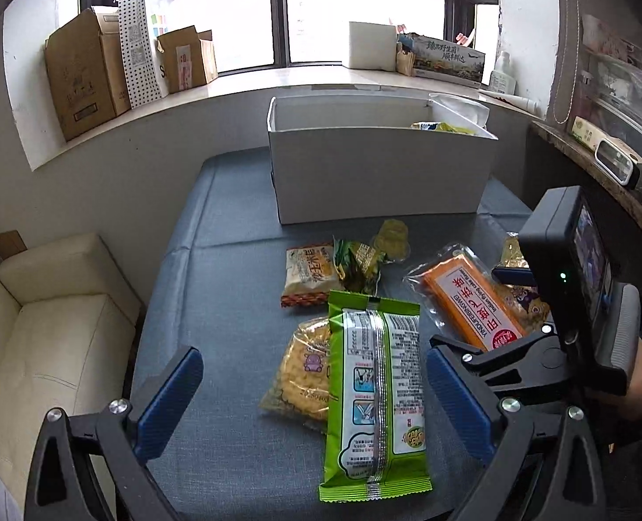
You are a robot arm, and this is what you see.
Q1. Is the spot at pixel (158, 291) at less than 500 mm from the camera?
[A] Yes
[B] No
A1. A

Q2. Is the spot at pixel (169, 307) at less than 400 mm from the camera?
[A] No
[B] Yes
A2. B

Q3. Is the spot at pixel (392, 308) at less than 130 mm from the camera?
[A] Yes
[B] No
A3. B

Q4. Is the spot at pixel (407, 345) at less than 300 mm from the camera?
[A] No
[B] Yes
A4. B

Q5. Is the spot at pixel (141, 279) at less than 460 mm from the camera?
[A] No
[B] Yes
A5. A

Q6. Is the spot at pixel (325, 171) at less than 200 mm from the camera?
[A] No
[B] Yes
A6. A

